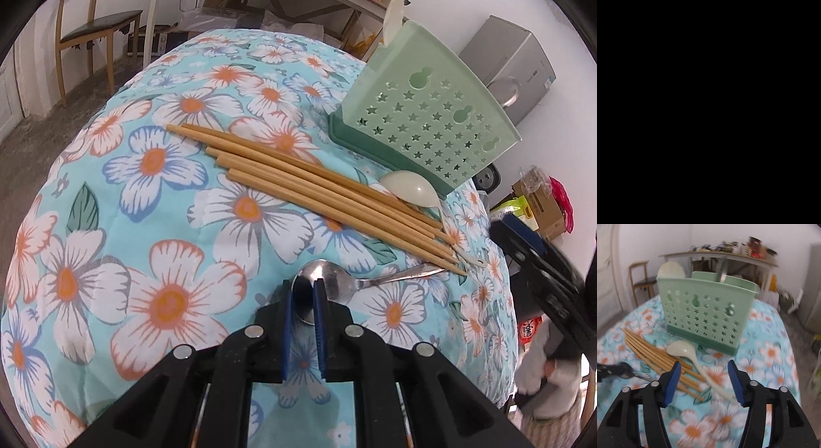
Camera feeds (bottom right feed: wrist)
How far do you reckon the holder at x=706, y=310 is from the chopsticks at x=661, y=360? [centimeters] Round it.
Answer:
13 cm
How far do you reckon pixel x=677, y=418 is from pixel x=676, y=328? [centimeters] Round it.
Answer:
20 cm
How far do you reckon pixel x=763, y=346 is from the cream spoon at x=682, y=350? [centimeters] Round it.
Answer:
19 cm
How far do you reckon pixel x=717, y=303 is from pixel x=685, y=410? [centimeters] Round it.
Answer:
18 cm
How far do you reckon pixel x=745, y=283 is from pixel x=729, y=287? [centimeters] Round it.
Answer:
6 cm
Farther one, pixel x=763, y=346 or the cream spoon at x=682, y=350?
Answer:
pixel x=763, y=346
